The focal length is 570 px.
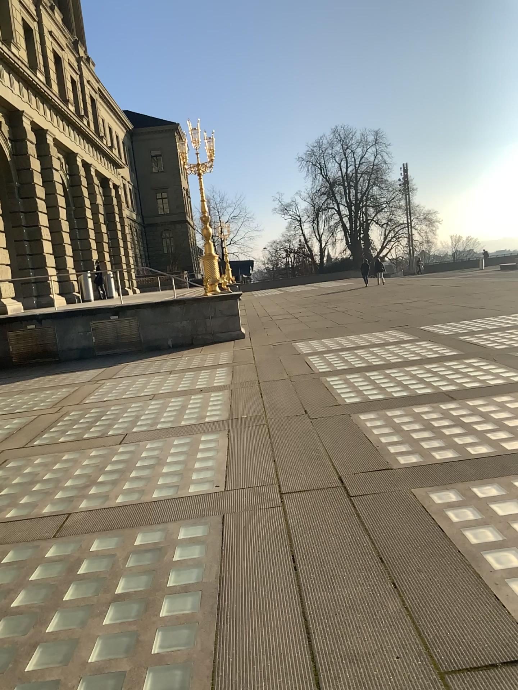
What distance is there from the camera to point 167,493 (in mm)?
4199

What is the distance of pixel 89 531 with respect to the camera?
3.62 metres

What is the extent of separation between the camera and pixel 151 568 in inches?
123

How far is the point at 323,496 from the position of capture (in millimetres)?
3795

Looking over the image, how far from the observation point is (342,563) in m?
2.94

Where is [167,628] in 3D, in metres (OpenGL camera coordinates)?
(-0.41, -1.31, -2.58)

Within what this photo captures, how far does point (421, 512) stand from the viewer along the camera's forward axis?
3.39 metres

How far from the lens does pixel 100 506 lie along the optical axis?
13.2 feet

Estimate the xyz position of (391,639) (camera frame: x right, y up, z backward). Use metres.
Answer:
(0.54, -1.22, -2.32)

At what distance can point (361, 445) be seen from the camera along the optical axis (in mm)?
4711

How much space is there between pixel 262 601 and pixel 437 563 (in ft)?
2.89

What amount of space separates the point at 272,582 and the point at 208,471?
177 cm

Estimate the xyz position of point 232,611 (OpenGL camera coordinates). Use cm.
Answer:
(-12, -126, -263)

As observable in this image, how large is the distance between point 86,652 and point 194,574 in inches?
27.4

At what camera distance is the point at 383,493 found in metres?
3.73
